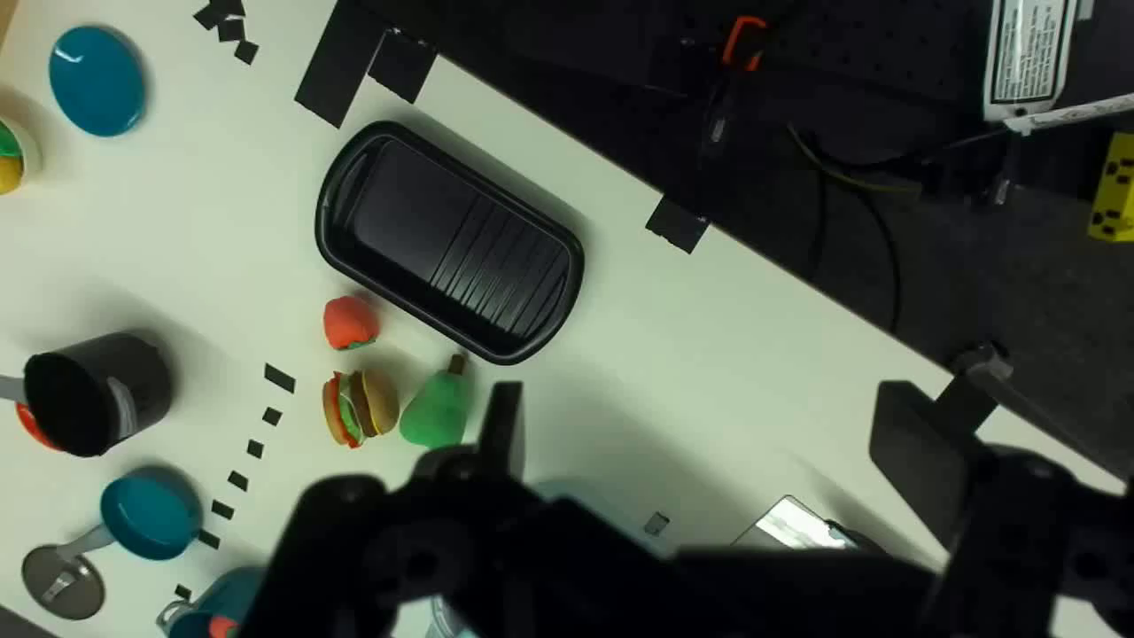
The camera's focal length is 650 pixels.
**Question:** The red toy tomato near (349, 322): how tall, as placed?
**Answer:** 46 mm

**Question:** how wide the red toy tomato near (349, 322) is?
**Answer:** 51 mm

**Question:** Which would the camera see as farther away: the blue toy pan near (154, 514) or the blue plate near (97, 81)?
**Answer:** the blue toy pan

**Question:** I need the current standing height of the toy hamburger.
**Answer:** 67 mm

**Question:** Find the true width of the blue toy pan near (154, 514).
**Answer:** 117 mm

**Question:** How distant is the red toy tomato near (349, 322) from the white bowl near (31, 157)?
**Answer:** 372 mm

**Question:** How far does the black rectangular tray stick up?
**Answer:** 23 mm

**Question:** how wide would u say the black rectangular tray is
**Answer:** 155 mm

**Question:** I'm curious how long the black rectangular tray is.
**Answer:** 267 mm

